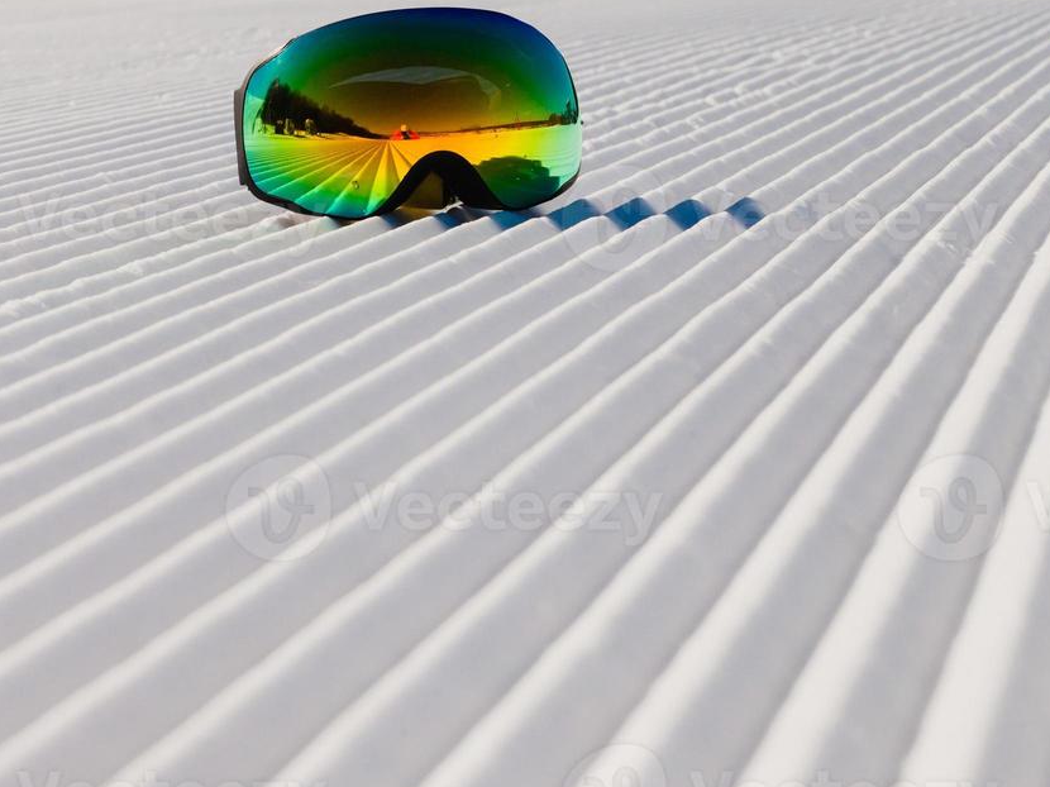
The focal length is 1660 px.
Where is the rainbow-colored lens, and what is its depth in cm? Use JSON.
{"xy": [413, 114], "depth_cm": 82.9}
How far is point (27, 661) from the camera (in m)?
0.449
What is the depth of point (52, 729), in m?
0.427
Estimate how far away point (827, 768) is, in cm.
41.1
